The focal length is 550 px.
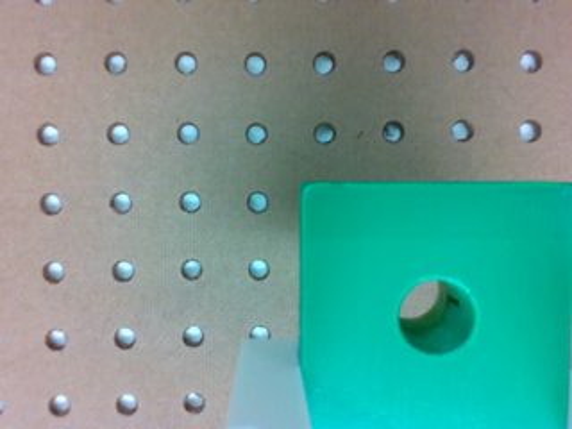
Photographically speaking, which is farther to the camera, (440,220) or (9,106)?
(9,106)

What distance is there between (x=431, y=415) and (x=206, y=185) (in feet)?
0.393

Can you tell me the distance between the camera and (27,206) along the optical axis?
0.667 ft

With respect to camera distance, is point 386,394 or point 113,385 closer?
point 386,394

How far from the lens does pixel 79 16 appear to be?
0.199m

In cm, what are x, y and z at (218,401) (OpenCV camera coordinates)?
(-2.6, 7.1, 20.9)

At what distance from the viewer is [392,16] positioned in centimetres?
20.0

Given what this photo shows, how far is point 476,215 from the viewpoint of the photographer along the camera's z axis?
112 millimetres

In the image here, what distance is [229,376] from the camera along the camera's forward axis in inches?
8.22

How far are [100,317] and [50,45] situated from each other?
101 mm

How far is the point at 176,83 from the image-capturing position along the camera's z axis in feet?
0.658

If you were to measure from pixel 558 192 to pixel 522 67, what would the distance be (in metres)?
0.110

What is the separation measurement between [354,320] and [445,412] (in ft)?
0.087

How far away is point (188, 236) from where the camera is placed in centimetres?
20.5

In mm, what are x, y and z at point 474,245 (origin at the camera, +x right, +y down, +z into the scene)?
(38, 7, 112)

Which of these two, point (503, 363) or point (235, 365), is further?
point (235, 365)

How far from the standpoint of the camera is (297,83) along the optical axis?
7.91 inches

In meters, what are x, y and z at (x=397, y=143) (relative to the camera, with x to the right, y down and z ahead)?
(0.041, -0.026, 0.203)

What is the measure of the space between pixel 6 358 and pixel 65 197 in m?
0.065

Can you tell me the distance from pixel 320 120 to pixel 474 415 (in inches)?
4.70

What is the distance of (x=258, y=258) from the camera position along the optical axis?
0.675ft
